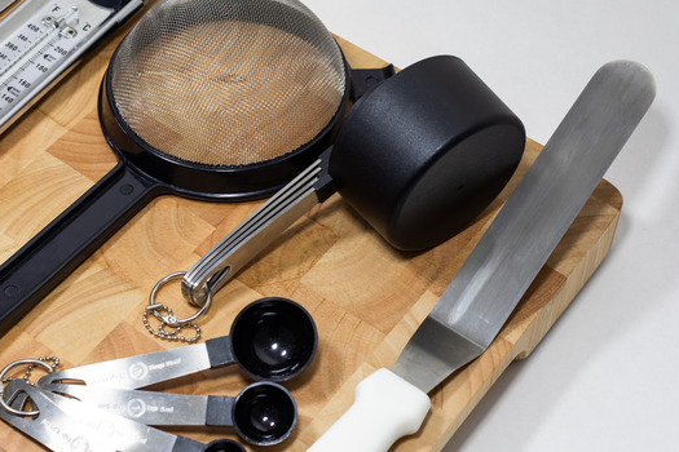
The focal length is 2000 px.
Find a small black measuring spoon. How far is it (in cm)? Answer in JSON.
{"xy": [247, 346], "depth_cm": 94.7}
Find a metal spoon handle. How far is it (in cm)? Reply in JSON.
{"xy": [148, 366], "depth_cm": 93.7}
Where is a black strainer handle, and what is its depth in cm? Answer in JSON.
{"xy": [42, 262], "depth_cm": 97.2}
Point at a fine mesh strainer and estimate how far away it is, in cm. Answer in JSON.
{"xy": [181, 131], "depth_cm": 99.7}
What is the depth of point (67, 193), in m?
1.009
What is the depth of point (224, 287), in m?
0.975
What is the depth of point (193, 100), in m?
1.003
